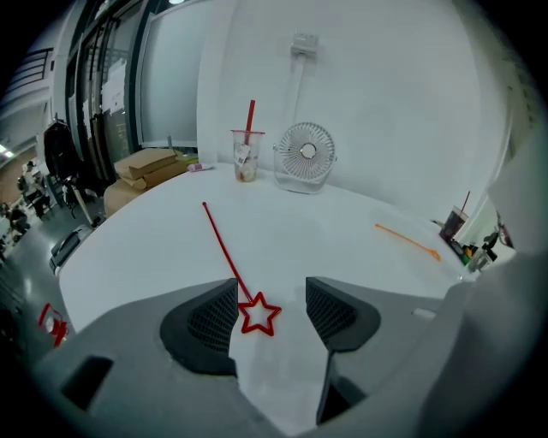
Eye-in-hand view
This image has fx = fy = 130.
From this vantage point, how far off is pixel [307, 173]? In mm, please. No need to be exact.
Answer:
316
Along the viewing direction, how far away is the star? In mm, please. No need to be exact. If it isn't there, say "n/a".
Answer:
113
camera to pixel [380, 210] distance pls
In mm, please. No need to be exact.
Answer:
359
